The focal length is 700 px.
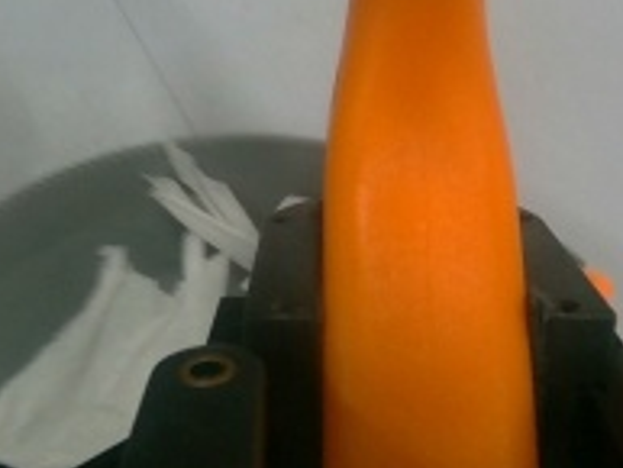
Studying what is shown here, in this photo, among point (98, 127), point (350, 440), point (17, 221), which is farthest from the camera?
point (98, 127)

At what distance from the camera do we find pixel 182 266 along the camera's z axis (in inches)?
7.17

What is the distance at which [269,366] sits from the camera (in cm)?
7.8

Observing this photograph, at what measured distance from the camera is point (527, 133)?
19.3 centimetres

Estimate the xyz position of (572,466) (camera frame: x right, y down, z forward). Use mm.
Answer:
(29, 26, 78)

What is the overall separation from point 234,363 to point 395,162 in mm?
30

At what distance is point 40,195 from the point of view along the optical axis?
6.65 inches

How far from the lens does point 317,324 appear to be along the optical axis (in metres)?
0.080

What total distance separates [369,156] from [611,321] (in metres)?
0.033

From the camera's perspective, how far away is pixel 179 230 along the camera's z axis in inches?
7.10

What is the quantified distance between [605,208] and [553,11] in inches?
2.71

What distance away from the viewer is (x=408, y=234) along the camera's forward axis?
0.081 meters

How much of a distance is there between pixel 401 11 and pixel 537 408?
5.2cm

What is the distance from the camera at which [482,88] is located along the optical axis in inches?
3.47

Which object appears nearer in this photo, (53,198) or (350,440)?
(350,440)

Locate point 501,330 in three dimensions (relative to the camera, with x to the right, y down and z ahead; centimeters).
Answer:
(2.1, 1.1, 7.7)

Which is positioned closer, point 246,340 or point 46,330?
point 246,340

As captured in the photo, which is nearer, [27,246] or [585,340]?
[585,340]

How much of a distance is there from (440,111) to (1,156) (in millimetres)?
183

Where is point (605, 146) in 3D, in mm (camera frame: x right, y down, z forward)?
(80, -24, 187)

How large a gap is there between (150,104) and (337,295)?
16.2 centimetres

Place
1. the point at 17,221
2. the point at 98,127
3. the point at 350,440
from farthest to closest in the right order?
1. the point at 98,127
2. the point at 17,221
3. the point at 350,440

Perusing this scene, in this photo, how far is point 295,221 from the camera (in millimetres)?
103
